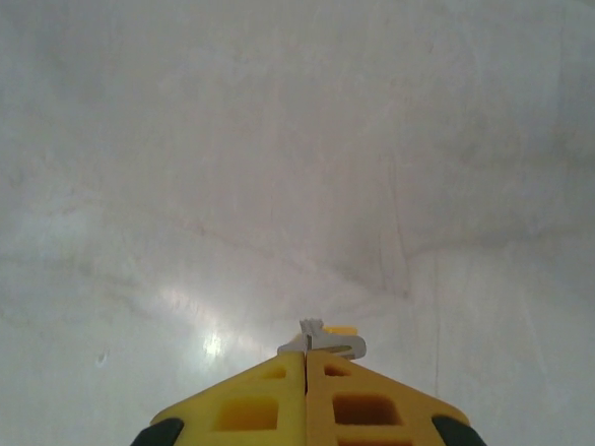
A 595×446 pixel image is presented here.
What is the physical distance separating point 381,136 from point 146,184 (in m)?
0.113

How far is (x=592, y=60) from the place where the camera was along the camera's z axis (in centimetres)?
14.5

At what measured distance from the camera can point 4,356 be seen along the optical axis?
224mm

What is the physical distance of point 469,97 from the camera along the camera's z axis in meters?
0.156

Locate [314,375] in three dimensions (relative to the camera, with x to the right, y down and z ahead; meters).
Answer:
(0.003, 0.030, 0.077)

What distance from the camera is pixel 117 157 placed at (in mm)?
197

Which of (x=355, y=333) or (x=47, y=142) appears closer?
(x=355, y=333)

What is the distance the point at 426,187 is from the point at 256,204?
7.4cm

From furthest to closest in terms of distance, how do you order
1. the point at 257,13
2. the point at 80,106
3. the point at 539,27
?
the point at 80,106 → the point at 257,13 → the point at 539,27

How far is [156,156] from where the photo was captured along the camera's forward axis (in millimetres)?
192

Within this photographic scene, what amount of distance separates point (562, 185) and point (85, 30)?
22.6 centimetres

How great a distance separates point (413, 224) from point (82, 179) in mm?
164

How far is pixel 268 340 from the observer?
18.5 centimetres

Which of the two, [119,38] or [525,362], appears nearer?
[525,362]

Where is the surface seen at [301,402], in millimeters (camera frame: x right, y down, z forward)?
(1, 31, 67)

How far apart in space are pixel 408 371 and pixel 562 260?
0.075m

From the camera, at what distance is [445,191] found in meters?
0.161

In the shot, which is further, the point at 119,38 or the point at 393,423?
the point at 119,38

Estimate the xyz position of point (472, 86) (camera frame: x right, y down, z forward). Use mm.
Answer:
(69, -53, 156)

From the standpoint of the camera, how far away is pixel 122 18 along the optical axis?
191 mm

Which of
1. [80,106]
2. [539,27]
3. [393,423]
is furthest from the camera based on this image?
[80,106]

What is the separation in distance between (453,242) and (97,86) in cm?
18.2

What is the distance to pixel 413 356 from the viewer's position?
0.169 metres
